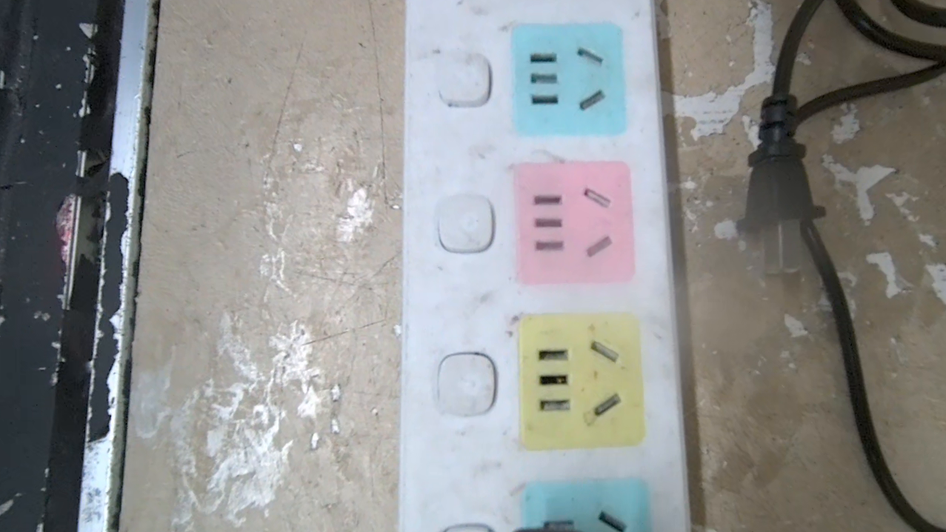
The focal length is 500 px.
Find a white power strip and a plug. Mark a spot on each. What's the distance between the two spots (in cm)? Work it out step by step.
White power strip: at (544, 423), depth ≈ 13.5 cm
Plug: at (781, 195), depth ≈ 15.4 cm
Gap across the image ≈ 9.5 cm
Depth gap = 15.4 - 13.5 = 1.9 cm
Distance = √(gap across the image² + depth gap²) = √(9.5² + 1.9²) = 9.7 cm
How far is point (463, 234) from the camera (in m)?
0.141
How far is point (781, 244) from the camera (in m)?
0.158
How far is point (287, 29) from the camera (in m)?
0.182
